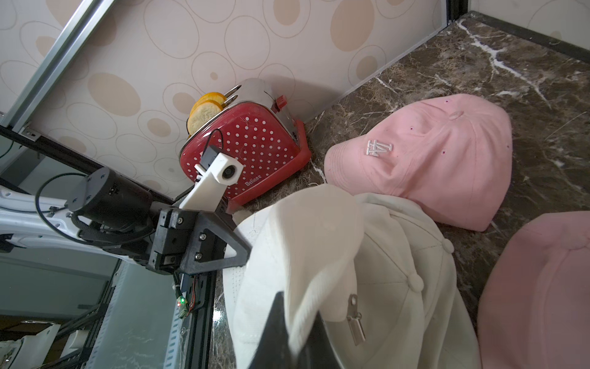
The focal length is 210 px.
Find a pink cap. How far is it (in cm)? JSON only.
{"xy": [433, 156], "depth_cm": 25.9}
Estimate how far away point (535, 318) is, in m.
0.17
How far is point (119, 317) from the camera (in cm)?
61.5
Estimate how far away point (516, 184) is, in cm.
26.1
